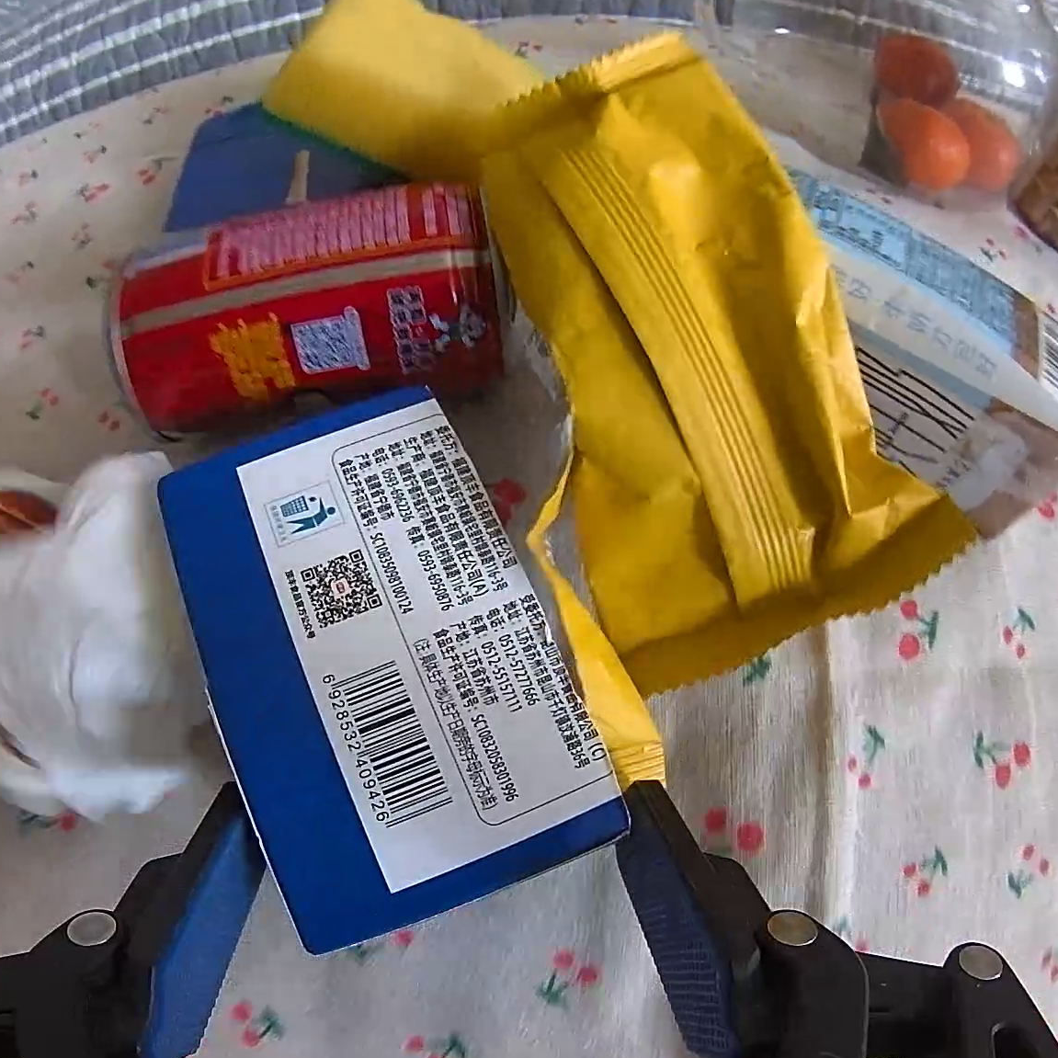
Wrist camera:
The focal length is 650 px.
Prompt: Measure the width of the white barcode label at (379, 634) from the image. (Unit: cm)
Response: 4 centimeters

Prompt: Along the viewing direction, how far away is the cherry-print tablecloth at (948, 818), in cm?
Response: 11 centimeters

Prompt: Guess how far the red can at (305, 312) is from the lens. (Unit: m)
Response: 0.12 meters

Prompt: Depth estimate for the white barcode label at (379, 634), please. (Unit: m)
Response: 0.10 meters

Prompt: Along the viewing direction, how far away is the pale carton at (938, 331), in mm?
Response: 88 millimeters

